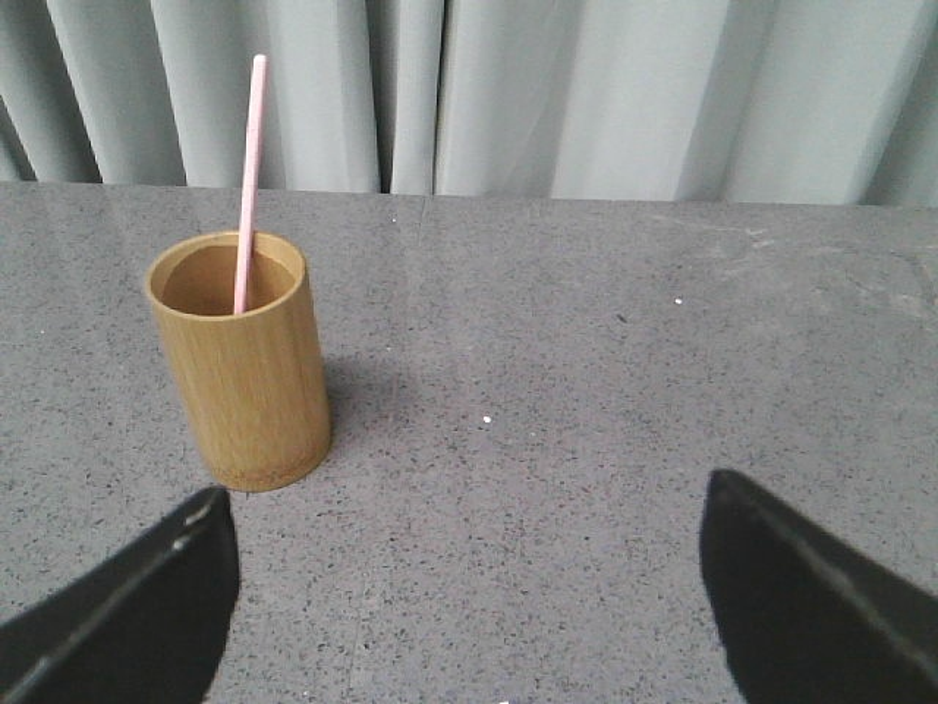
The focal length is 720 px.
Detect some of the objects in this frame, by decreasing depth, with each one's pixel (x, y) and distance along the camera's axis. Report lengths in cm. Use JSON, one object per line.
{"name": "white curtain", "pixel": [827, 101], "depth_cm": 66.2}
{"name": "pink straw", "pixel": [254, 128], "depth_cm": 38.9}
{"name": "brown cup", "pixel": [251, 386], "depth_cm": 36.4}

